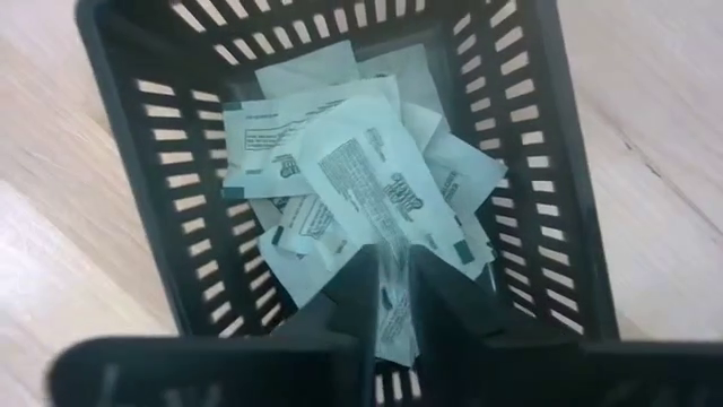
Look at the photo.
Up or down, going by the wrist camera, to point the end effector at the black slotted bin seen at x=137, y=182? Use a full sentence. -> Going by the hand-eye camera, the hand must shift toward the black slotted bin seen at x=137, y=182 up.
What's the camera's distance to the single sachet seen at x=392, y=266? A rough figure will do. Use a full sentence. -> As far as I can tell, the single sachet seen at x=392, y=266 is 12 cm from the camera.
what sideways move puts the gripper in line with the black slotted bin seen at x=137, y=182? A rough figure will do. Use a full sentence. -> The lateral offset of the black slotted bin seen at x=137, y=182 from the gripper fingertips is 7 cm left.
